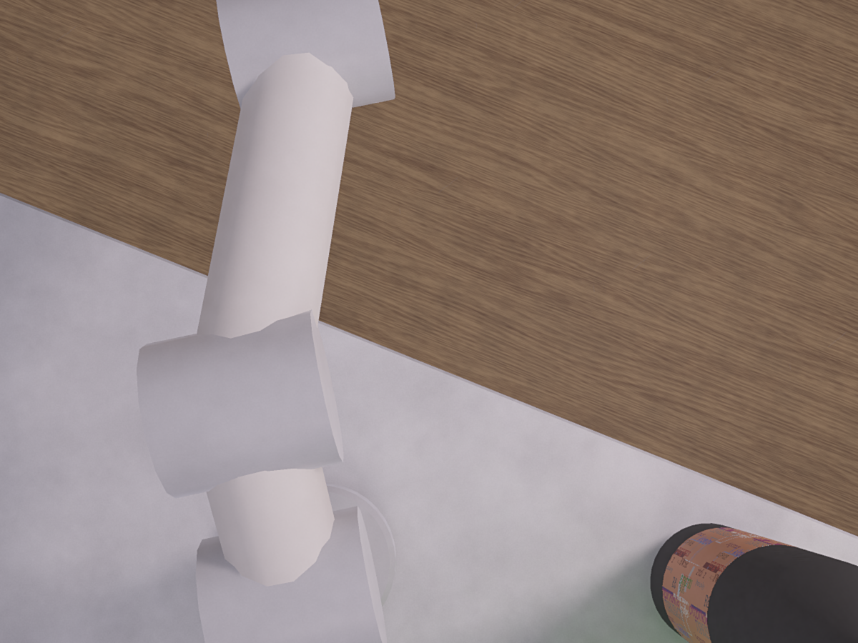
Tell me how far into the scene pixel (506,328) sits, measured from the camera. 172.6 centimeters
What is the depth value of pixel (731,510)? 80.1 centimeters
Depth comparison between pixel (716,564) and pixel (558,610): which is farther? Pixel (558,610)
